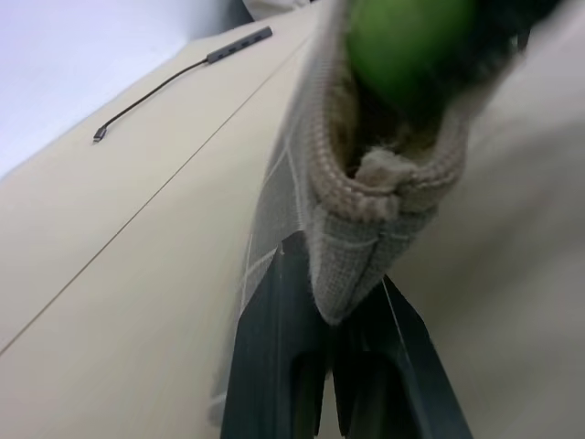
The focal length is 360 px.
camera depth of the point at (105, 140) (meters) ... 0.478
sensor-to-point at (369, 291) distance (meters) ... 0.064
the point at (515, 149) camera depth (meters) ... 0.185
deeper of the point at (377, 88) and the point at (158, 192) ... point at (158, 192)
depth at the point at (27, 356) (meters) ... 0.205
the point at (526, 265) z-depth (meters) ... 0.136
Distance (the point at (27, 356), the point at (158, 192)) (meters) ... 0.145
